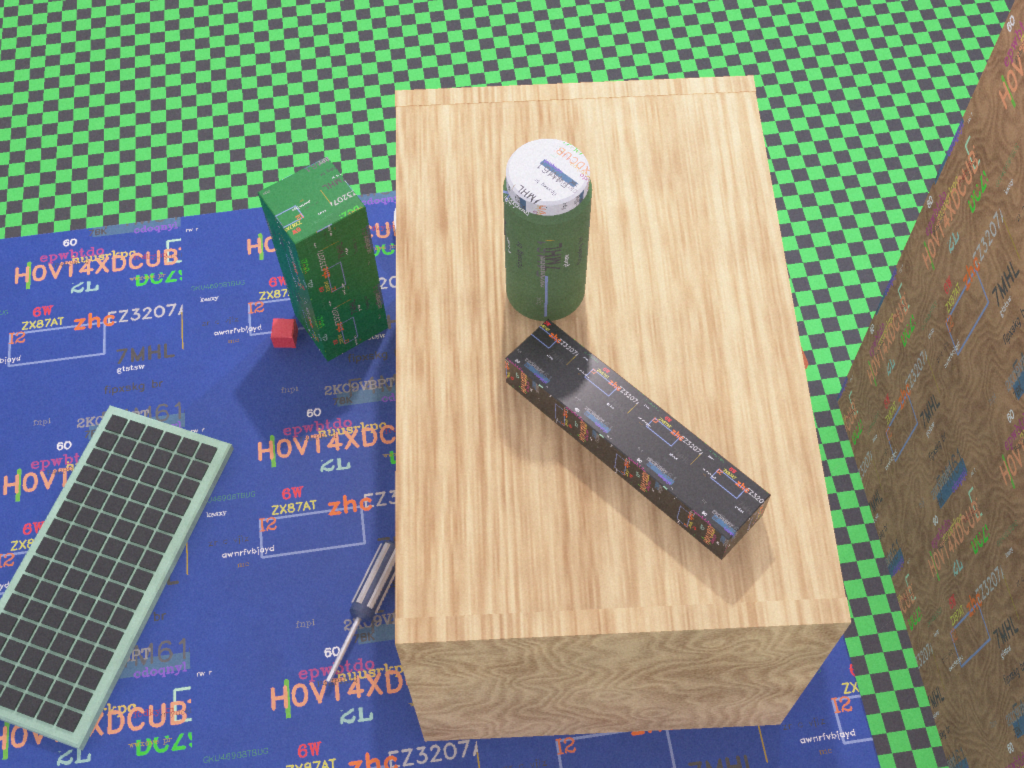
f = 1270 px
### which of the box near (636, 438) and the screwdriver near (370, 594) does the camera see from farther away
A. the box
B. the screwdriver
B. the screwdriver

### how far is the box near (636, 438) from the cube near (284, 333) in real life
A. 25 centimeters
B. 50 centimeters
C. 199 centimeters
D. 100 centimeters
B. 50 centimeters

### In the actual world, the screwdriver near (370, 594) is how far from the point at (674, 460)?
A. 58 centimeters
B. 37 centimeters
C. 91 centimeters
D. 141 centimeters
B. 37 centimeters

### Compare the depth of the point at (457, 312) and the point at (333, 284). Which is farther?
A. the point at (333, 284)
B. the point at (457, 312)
A. the point at (333, 284)

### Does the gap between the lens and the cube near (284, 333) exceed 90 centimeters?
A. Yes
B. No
A. Yes

